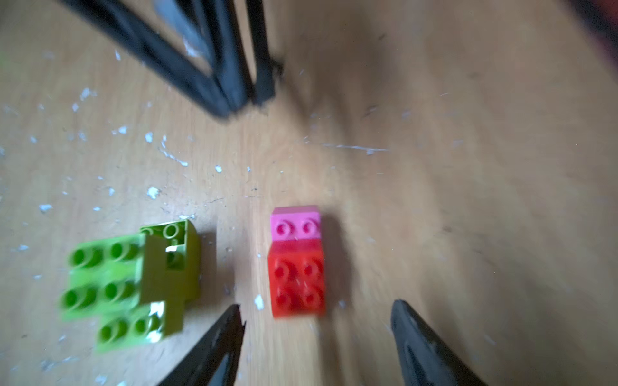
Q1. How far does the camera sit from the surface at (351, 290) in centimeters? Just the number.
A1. 15.0

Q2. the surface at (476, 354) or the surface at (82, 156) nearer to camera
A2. surface at (476, 354)

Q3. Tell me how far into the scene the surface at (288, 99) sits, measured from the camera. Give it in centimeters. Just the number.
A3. 20.2

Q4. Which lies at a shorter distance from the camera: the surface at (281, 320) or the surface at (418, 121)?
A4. surface at (281, 320)

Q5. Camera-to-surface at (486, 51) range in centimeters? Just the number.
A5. 23.1

